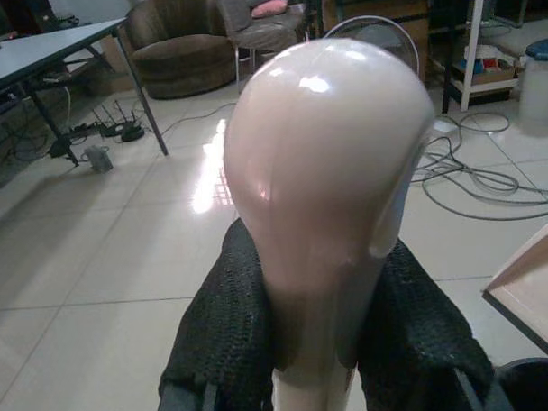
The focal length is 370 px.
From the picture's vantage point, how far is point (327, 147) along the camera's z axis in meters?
0.060

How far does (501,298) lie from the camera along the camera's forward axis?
51.9cm

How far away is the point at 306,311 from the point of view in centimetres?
6.2

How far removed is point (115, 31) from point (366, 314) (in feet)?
5.493

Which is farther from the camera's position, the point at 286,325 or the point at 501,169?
the point at 501,169

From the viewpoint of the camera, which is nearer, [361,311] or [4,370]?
[361,311]

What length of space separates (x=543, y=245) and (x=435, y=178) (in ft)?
2.797

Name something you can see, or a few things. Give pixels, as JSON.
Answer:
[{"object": "pale broom handle", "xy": [324, 194]}]

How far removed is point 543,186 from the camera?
45.25 inches

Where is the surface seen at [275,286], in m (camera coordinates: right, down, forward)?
(0.000, 0.014, 0.063)

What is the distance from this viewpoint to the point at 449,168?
130.6cm

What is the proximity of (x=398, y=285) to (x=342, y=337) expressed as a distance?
0.046 feet

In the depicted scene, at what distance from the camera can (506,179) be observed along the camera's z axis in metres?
1.205

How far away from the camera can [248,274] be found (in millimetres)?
67

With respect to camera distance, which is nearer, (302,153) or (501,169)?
(302,153)

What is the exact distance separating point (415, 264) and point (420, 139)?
0.024 metres

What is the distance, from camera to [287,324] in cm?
6.7

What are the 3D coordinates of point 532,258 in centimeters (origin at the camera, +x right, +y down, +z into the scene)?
(34.1, 7.0, 48.3)
